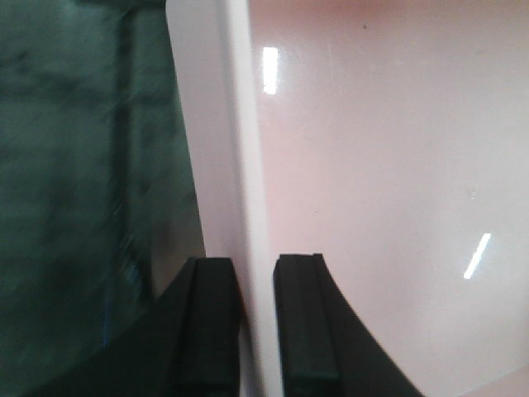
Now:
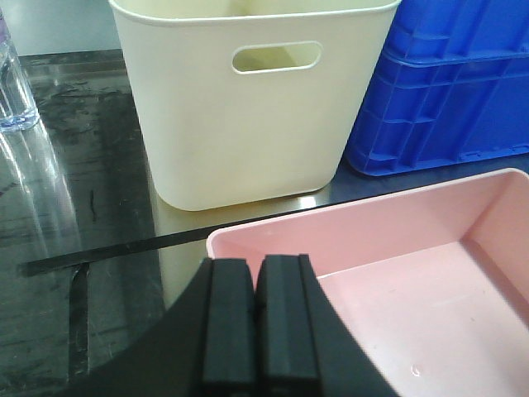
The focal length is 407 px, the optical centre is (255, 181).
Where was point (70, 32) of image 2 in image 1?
out of view
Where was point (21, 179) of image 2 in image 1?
out of view
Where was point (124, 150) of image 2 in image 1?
out of view
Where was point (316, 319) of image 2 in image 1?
on the gripper
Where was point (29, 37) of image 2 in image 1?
out of view
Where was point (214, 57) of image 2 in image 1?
out of view
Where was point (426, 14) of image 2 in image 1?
out of view
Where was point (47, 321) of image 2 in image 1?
[91, 36]
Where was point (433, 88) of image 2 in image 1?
out of view
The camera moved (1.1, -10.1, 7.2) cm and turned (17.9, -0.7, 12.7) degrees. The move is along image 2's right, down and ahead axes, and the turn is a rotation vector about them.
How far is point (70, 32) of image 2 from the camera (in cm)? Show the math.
In image 1: out of view, so can't triangulate
Depth ≈ 72.1 cm
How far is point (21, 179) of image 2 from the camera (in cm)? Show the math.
In image 1: out of view, so can't triangulate
Depth ≈ 50.4 cm
